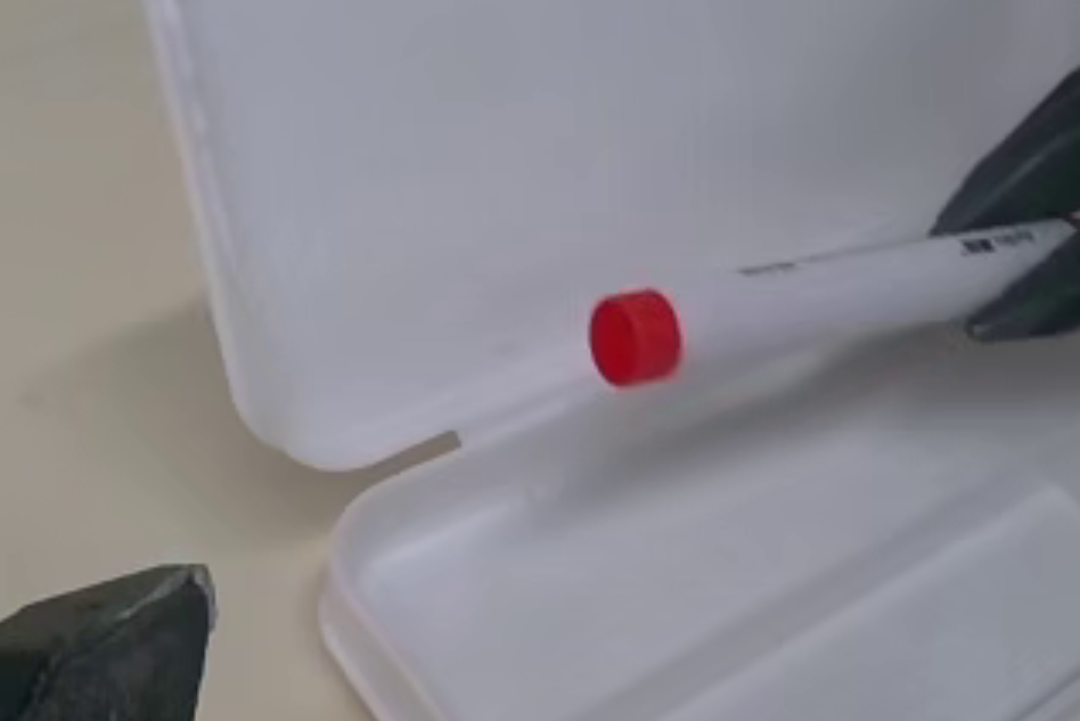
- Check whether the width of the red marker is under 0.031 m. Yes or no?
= Yes
